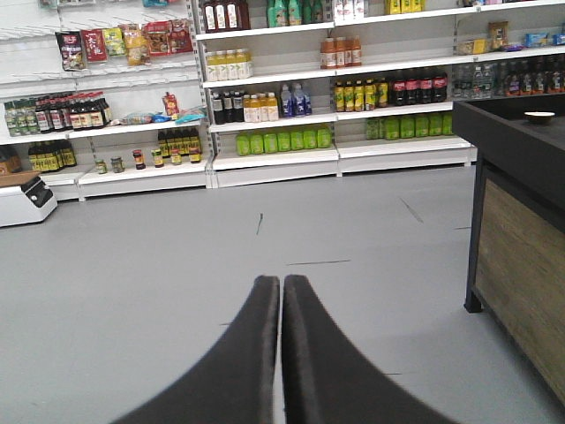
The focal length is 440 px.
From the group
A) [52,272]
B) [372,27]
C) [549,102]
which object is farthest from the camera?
[372,27]

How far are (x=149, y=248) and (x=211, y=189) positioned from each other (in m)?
0.871

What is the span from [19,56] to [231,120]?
1.587 m

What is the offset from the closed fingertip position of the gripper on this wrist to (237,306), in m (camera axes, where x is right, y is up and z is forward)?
(-0.172, -0.399, 1.635)

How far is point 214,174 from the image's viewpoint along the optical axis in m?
3.085

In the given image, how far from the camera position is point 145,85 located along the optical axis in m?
3.255

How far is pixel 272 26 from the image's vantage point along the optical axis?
9.394ft

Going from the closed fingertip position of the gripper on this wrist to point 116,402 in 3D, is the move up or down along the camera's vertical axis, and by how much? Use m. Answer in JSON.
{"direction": "down", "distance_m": 0.591}

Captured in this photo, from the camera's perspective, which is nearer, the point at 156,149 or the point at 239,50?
the point at 239,50

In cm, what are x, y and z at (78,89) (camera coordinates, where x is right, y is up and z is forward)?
(-148.8, 81.0, 325.4)

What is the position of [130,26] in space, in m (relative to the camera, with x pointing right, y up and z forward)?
(-1.040, 1.199, 3.063)

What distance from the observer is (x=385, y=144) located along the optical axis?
319.3cm

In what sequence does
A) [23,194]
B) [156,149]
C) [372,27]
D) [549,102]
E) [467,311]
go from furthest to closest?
1. [156,149]
2. [372,27]
3. [23,194]
4. [467,311]
5. [549,102]

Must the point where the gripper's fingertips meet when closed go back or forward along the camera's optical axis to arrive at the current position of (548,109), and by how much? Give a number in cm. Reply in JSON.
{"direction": "forward", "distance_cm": 106.7}

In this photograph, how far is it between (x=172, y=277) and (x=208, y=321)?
0.412 meters

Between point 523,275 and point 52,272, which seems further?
point 52,272

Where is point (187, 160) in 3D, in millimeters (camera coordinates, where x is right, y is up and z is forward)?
(-682, 287, 3232)

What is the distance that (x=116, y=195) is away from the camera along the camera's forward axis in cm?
314.7

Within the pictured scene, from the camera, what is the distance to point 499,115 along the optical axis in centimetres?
139.1

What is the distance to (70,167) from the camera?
3393 millimetres

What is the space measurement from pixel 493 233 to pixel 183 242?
153.4 cm

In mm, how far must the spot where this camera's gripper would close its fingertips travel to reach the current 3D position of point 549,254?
1160

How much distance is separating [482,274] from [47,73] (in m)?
3.151

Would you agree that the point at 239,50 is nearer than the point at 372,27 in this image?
Yes

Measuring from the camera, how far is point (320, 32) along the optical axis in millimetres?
3112

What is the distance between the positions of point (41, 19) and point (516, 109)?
3.090m

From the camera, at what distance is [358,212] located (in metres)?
2.495
